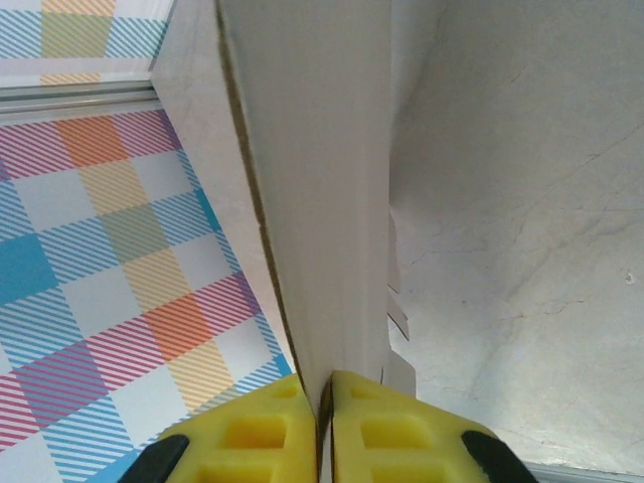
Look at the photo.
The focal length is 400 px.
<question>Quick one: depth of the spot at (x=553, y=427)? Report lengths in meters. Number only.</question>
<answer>0.36</answer>
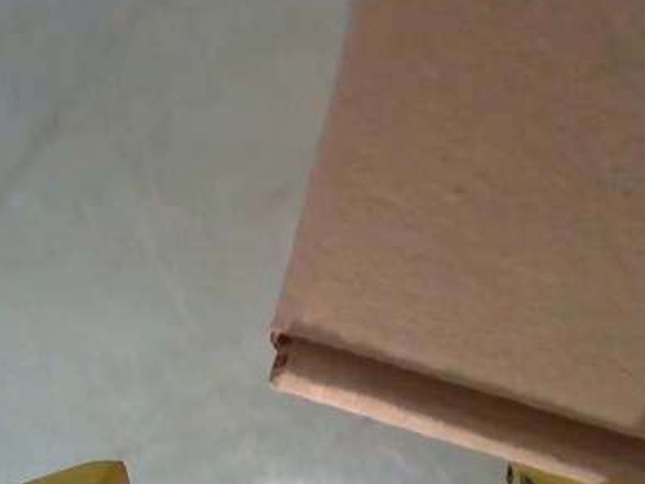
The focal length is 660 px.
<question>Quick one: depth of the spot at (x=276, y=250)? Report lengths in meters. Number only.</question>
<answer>0.11</answer>
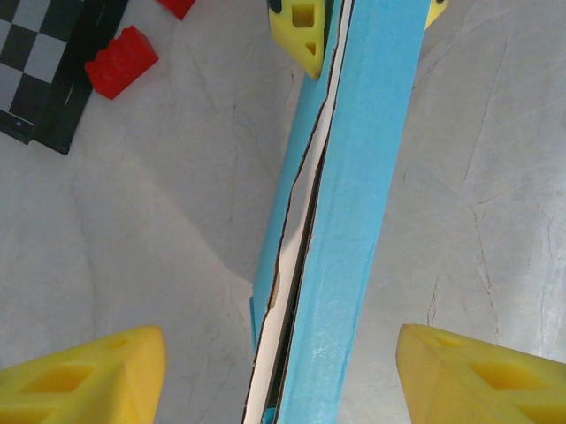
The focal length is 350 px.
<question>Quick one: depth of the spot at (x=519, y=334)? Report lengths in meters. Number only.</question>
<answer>0.21</answer>
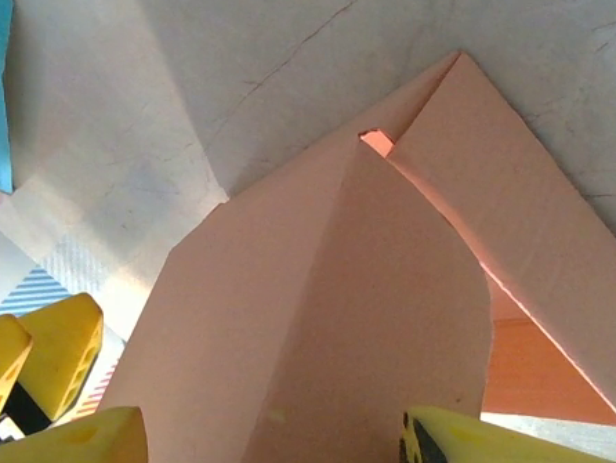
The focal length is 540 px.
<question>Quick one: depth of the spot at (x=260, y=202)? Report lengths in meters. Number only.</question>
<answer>0.18</answer>
